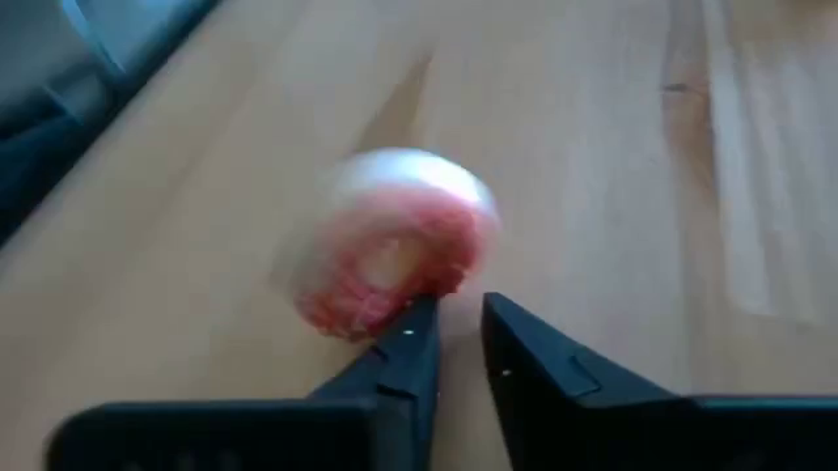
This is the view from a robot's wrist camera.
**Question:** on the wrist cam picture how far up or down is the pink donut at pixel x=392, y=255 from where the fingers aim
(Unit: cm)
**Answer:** up: 1.9

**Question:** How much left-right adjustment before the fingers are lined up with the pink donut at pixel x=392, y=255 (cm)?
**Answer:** left: 1.8

